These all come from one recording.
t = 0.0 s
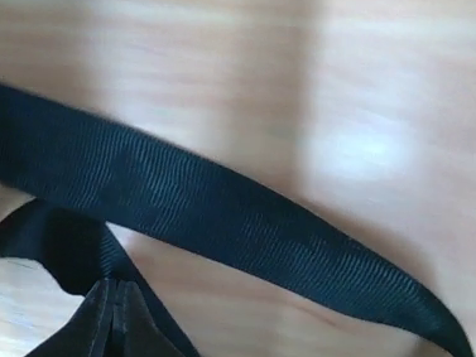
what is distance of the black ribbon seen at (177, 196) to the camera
0.139 m
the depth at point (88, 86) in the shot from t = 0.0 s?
0.133 m
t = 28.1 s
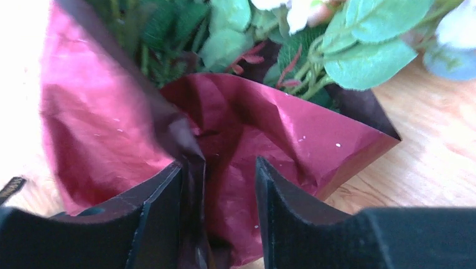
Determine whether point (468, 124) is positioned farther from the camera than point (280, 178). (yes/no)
yes
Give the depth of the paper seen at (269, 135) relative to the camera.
0.160 m
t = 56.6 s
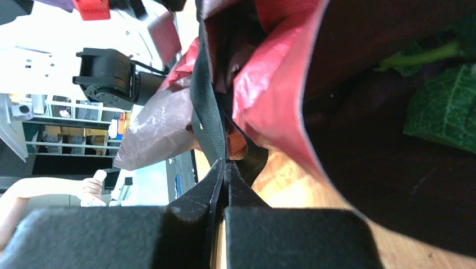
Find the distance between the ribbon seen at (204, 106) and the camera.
0.134 m
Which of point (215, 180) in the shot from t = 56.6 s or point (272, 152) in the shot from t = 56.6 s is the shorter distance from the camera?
point (215, 180) in the shot from t = 56.6 s
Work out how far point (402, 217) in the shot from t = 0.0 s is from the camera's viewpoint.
0.138 m
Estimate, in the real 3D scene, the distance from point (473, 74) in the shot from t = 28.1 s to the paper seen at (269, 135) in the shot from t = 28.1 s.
0.114 m
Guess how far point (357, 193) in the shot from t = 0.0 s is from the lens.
0.137 m
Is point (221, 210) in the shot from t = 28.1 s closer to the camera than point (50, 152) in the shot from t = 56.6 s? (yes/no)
yes
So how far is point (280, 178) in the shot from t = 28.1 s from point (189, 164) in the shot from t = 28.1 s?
0.054 m
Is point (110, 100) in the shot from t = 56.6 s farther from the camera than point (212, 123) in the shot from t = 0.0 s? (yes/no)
yes
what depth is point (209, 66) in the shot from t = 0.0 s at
0.130 m
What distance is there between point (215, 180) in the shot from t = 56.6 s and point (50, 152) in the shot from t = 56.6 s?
5.009 m
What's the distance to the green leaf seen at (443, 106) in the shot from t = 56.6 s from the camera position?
0.083 m
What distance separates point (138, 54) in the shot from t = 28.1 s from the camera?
0.185 m
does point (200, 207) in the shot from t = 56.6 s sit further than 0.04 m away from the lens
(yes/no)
yes
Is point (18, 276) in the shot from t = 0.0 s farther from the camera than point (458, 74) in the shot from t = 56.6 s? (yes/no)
yes
